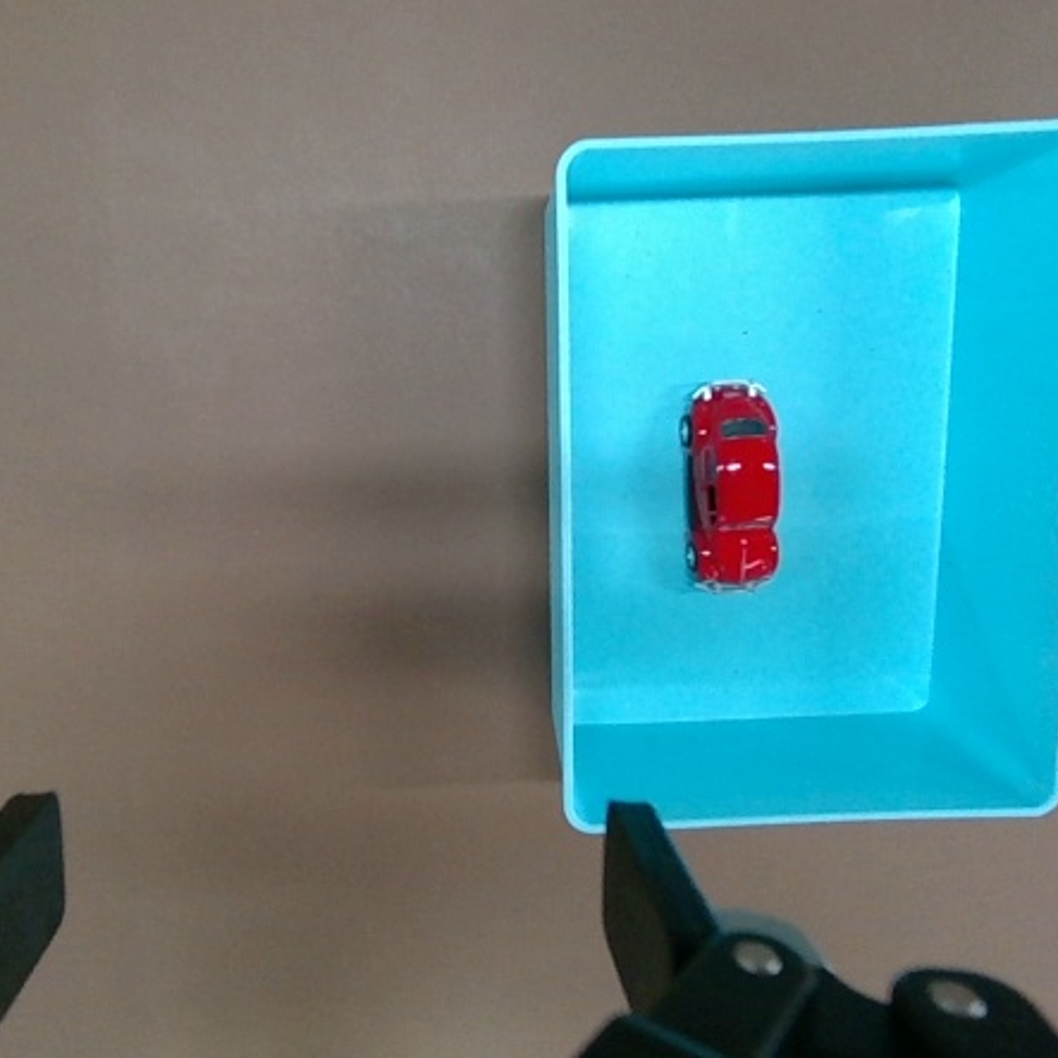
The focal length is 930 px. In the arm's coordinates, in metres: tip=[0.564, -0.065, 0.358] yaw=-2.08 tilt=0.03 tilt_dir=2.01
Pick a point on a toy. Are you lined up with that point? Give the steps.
Toy: pixel (727, 431)
Where the gripper would land: (388, 505)
Offset right in the image ~ 0.177 m
Offset up in the image ~ 0.043 m
Image right, in the arm's axes = (cos(yaw), sin(yaw)) = (cos(-2.08), sin(-2.08)) = (-0.487, -0.873)
Image up, in the arm's axes = (-sin(yaw), cos(yaw)) = (0.873, -0.487)
Move = offset right * image right + offset up * image up = 0.177 * (-0.487, -0.873) + 0.043 * (0.873, -0.487) = (-0.049, -0.175) m
Target = tip + move = (0.564, -0.065) + (-0.049, -0.175) = (0.515, -0.240) m
Length of the move = sqrt((-0.049)**2 + (-0.175)**2) = 0.182 m
Lined up (within 0.02 m)? 0.182 >= 0.02, so no
